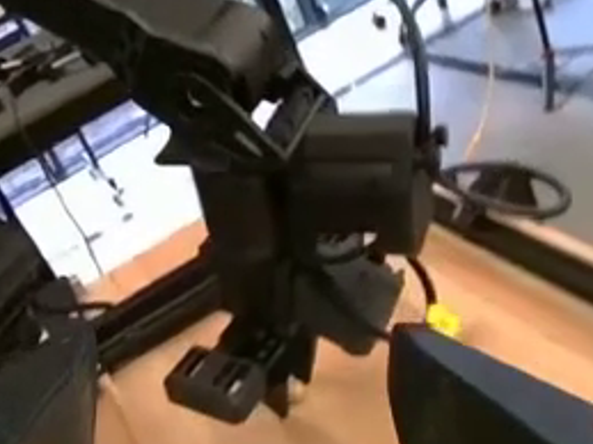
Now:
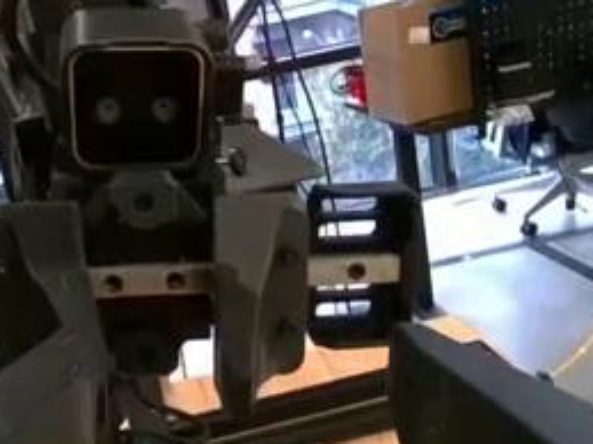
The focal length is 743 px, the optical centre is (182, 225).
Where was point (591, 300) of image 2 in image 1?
[473, 90]
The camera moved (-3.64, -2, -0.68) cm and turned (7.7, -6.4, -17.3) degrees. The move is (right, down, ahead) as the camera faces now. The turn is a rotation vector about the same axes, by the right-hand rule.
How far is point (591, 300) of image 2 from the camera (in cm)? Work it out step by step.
Same point in image 1: (473, 90)
Lens distortion: small
Without the rotation = (473, 90) rotated by (-7.7, 6.4, 17.3) degrees = (583, 295)
Parallax in x = 583 - 591 = -8 px, too small to triangulate
Estimated depth ≈ 259.4 cm
